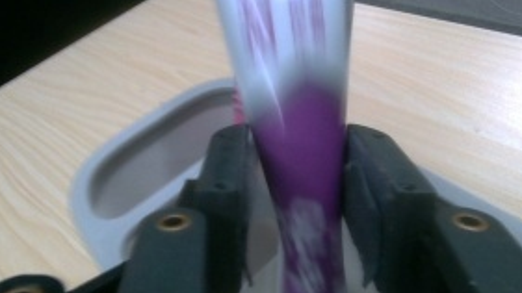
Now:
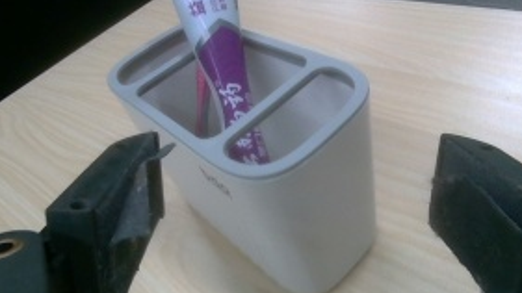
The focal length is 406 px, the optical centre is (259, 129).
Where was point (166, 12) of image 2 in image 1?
[175, 11]
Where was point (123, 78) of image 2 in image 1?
[93, 182]
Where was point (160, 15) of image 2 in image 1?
[167, 15]
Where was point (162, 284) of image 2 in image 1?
out of view
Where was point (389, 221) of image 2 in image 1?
out of view
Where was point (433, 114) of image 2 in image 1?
out of view
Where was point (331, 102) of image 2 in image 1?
out of view
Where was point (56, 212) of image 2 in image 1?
on the gripper
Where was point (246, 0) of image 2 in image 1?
hidden
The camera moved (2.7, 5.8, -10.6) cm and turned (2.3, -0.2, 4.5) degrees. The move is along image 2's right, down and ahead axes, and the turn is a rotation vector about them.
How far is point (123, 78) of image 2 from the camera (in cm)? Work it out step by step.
Same point in image 1: (93, 182)
Lens distortion: small
Without the rotation = (93, 182) rotated by (-2.3, 0.2, -4.5) degrees = (99, 211)
Parallax in y = 211 − 78 = 133 px
Pixels from centre = 211 − 129 = 82 px
Depth = (focal length × move down − pixels from centre × move ahead) / parallax = (406 × 5.8 − 82 × (-10.6)) / 133 = (2354.8 − (-869.2)) / 133 = 3224 / 133 = 24.2 cm
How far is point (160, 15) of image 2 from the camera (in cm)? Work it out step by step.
Same point in image 1: (167, 15)
Lens distortion: small
Without the rotation = (167, 15) rotated by (-2.3, 0.2, -4.5) degrees = (161, 40)
Parallax in y = 40 − 15 = 25 px
Pixels from centre = 40 − 129 = -89 px
Depth = (focal length × move down − pixels from centre × move ahead) / parallax = (406 × 5.8 − (-89) × (-10.6)) / 25 = (2354.8 − 943.4) / 25 = 1411.4 / 25 = 56.5 cm
